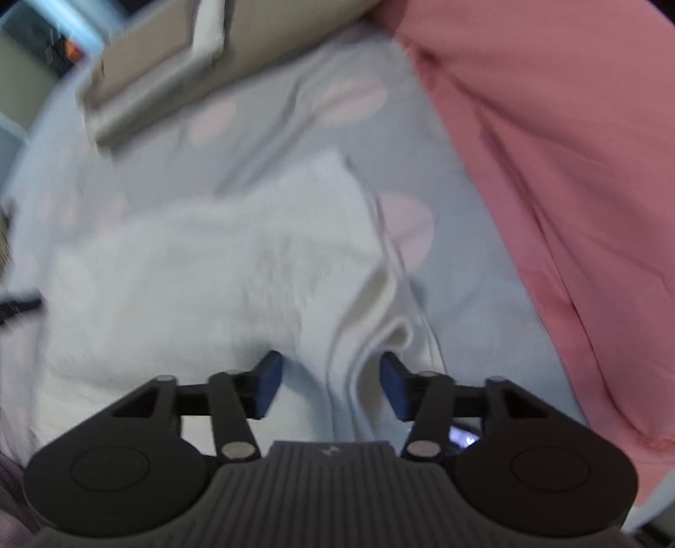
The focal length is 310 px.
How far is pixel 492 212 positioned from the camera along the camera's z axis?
0.665 feet

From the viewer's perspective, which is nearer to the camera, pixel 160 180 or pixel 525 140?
pixel 525 140

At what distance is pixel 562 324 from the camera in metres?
0.167

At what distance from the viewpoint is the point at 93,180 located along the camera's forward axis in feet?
1.309

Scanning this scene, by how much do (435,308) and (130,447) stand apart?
189 mm

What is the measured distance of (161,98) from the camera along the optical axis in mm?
328

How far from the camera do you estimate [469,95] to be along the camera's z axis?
20.8 centimetres

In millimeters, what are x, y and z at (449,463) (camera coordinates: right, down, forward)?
(23, 36, 51)

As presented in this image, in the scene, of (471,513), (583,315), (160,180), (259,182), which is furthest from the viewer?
(160,180)

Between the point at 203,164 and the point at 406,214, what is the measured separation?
0.740ft

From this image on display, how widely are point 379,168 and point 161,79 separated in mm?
308

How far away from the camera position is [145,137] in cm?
37.3

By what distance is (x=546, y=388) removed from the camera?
0.163m

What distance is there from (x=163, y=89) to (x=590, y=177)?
453 mm

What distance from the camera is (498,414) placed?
0.065 meters

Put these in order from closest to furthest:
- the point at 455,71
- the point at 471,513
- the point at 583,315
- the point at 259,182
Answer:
the point at 471,513, the point at 583,315, the point at 455,71, the point at 259,182

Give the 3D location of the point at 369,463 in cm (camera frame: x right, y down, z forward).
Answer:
(0.7, 3.3, 5.0)

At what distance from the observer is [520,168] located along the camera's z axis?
0.574 feet

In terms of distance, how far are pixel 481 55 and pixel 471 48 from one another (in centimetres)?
1.5

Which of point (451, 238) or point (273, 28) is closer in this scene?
point (451, 238)

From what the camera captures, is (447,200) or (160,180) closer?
(447,200)

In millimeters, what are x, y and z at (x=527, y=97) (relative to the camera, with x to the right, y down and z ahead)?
(124, -116, 147)

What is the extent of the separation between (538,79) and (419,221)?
0.136 m
